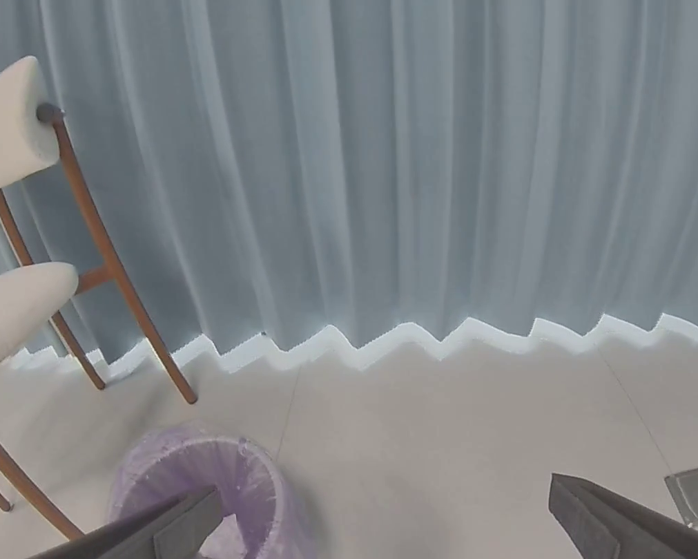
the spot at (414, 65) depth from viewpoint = 626 mm
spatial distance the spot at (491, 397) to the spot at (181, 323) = 858 mm
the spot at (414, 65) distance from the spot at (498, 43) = 160 mm
